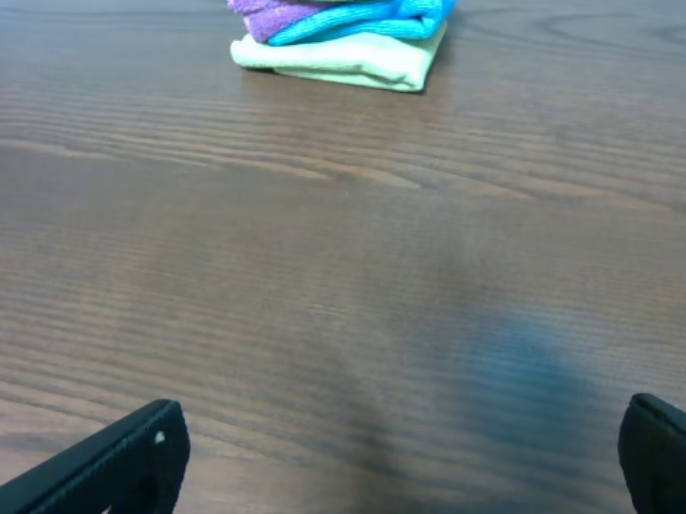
[request] How far apart are the fingertips and the purple cloth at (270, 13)? No need to be exact. Answer in a sentence.
[reply] The purple cloth is 0.36 m away.
